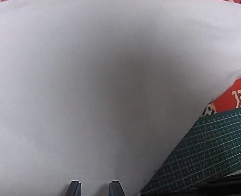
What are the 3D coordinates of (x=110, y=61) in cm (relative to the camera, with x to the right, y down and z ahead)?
(-1.0, -4.0, 26.6)

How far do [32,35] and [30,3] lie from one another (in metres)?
0.050

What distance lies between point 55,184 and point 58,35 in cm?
15.8

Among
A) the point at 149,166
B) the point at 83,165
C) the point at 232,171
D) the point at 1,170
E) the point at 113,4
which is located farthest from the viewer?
the point at 113,4

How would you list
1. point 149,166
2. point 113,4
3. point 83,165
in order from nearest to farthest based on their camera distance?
point 83,165 → point 149,166 → point 113,4

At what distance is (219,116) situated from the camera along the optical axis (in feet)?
1.006

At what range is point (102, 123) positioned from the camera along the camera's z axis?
0.739 ft

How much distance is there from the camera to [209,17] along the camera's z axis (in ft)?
1.319

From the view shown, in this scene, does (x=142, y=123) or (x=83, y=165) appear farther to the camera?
(x=142, y=123)

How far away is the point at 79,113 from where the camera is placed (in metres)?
0.220

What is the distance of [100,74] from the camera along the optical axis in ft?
0.827

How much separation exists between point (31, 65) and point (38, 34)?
4.2 cm

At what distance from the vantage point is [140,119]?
247mm

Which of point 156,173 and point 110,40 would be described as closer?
point 156,173

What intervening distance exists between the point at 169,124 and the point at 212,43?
0.599ft

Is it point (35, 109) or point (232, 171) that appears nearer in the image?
point (35, 109)

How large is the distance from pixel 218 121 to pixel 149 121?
0.362ft

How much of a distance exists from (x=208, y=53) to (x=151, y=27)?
9.6cm

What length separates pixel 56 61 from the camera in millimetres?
238

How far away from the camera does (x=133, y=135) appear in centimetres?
23.5

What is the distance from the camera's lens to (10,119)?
0.191 m

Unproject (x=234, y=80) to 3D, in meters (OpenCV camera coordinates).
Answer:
(0.176, -0.030, 0.351)

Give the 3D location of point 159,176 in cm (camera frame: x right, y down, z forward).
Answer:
(4.0, 7.8, 23.6)
